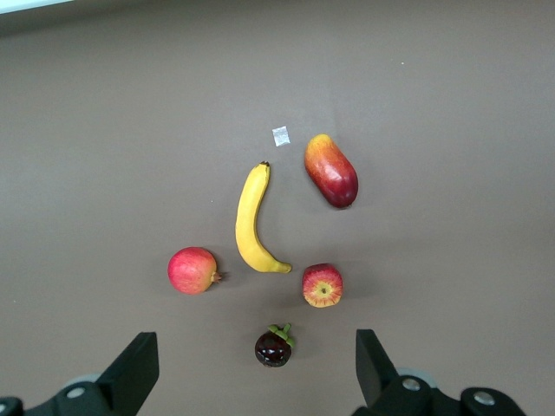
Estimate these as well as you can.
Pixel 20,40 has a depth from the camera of 57.8 cm.
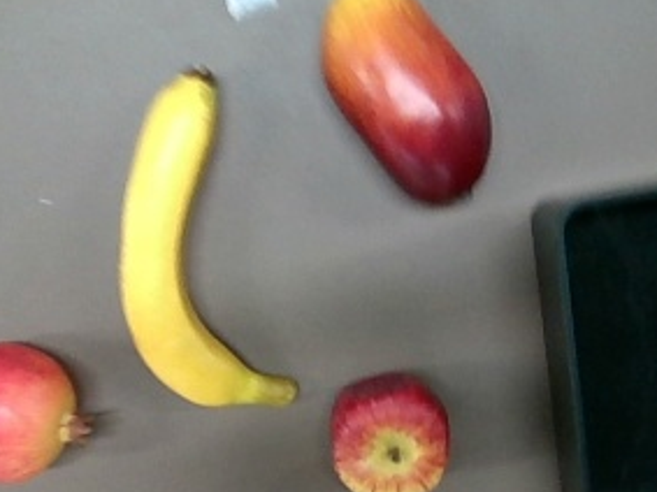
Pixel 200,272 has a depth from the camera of 51.4 cm.
